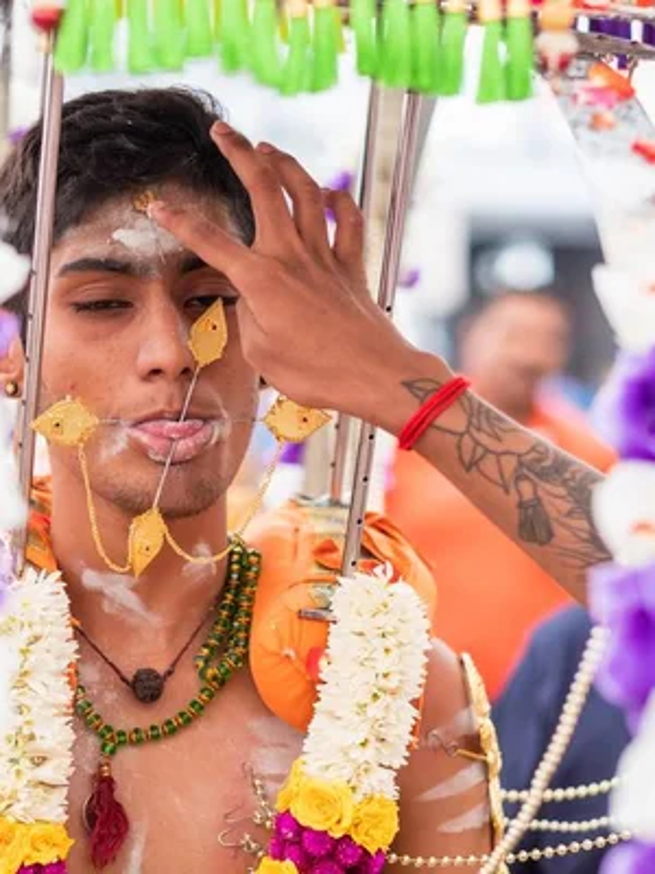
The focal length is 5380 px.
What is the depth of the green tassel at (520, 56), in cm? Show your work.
Edges: (518, 0), (520, 100)
Actual span: about 4.5 cm
Span in the image = sqrt((520 - 518)^2 + (100 - 0)^2) = 100 px
Distance from the camera = focal length * actual span / span in the image = 5380 * 4.5 / 100 = 242.1 cm
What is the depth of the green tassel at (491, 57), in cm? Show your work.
Edges: (491, 21), (490, 103)
Actual span: about 3.7 cm
Span in the image = sqrt((491 - 490)^2 + (103 - 21)^2) = 82 px
Distance from the camera = focal length * actual span / span in the image = 5380 * 3.7 / 82 = 242.8 cm
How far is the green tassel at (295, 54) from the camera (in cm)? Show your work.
Edges: (297, 0), (294, 95)
Actual span: about 4.3 cm
Span in the image = sqrt((297 - 294)^2 + (95 - 0)^2) = 95 px
Distance from the camera = focal length * actual span / span in the image = 5380 * 4.3 / 95 = 243.5 cm
